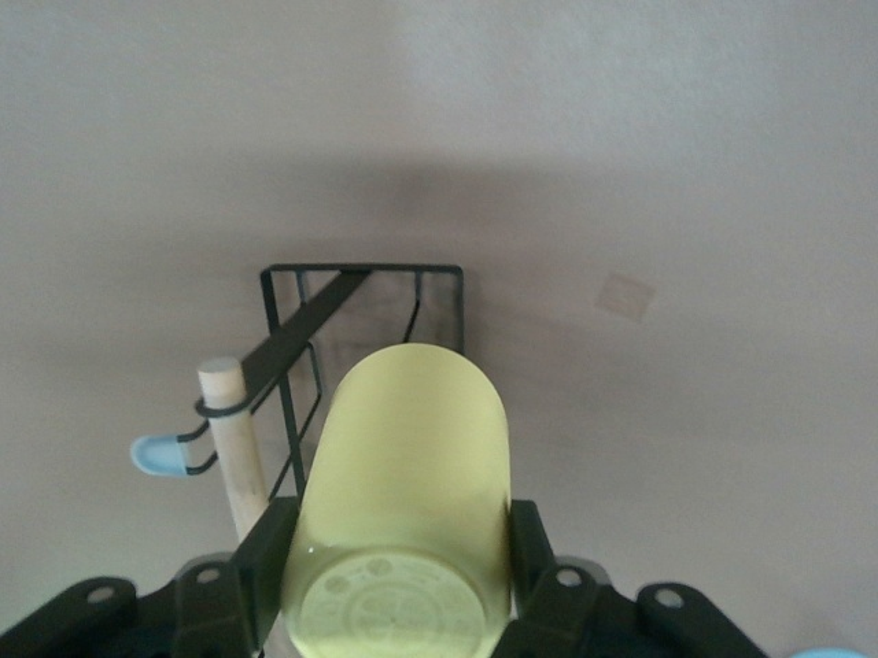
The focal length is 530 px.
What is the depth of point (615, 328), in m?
0.329
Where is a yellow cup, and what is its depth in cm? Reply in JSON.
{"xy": [398, 572], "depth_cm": 11.9}
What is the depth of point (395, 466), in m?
0.137
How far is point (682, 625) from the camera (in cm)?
9.7
